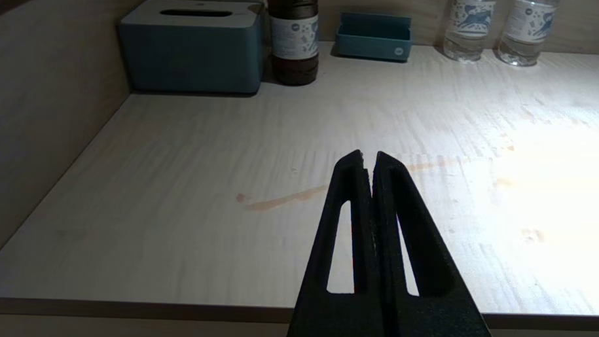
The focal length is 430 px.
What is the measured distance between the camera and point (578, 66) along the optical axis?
634 mm

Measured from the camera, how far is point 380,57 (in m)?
0.634

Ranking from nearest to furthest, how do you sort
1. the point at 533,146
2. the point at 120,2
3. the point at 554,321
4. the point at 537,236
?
the point at 554,321, the point at 537,236, the point at 533,146, the point at 120,2

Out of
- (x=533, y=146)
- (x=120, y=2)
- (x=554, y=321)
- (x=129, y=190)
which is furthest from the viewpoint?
(x=120, y=2)

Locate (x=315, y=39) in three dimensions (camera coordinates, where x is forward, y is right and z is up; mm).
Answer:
(538, 22, 163)

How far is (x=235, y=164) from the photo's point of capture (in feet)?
1.391

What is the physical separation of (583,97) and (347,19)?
0.356 m

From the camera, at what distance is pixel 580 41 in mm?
662

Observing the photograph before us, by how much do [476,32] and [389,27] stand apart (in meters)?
0.130

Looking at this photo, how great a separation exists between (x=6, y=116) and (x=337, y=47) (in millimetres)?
436

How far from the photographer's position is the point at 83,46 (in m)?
0.437

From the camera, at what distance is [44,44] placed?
37.9 cm

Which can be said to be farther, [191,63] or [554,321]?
[191,63]

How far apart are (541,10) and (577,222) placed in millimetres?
370

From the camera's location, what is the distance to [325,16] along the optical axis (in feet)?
2.206

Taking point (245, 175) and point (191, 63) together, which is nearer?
point (245, 175)

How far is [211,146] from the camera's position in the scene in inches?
17.70

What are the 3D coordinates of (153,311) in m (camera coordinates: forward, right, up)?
(0.302, -0.102, -0.100)

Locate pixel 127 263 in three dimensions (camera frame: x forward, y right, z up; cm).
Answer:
(32.8, -13.0, -7.2)

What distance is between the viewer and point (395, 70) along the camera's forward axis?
1.993 ft

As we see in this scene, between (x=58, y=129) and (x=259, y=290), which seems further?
(x=58, y=129)

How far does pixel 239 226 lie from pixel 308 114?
0.636 feet

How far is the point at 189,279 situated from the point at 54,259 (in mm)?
108
